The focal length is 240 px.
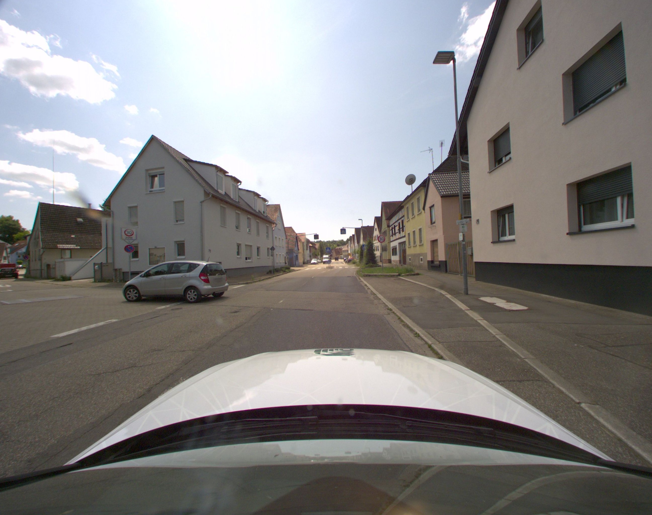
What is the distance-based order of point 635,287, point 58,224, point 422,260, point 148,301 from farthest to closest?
point 58,224 → point 422,260 → point 148,301 → point 635,287

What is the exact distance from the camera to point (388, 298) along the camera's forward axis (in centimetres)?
894

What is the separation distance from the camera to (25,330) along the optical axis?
5.59 metres

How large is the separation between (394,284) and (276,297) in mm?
6132

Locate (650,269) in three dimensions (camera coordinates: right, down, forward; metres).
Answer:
(6.00, 0.25, 4.57)

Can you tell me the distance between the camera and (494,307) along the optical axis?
6.20m

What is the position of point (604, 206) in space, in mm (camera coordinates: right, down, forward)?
(6698, -1200, 5976)

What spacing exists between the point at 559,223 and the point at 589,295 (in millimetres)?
1956

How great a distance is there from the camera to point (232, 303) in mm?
8490

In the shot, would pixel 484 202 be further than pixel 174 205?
No

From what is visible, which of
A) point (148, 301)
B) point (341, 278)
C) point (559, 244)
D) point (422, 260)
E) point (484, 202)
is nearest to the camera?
point (559, 244)

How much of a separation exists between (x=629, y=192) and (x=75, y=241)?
4654 centimetres

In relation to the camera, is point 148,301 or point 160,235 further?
point 160,235

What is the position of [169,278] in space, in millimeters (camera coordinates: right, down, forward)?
(-6061, 848, 9209)

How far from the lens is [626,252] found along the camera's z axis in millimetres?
4940

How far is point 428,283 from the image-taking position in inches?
467

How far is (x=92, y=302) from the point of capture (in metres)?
9.60

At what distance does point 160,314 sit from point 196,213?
1311 centimetres

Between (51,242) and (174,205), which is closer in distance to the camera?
(174,205)

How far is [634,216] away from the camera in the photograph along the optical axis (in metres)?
4.79

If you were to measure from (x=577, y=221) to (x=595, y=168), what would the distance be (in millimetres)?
1365

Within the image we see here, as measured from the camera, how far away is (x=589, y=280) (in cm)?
579

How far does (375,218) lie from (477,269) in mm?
45931
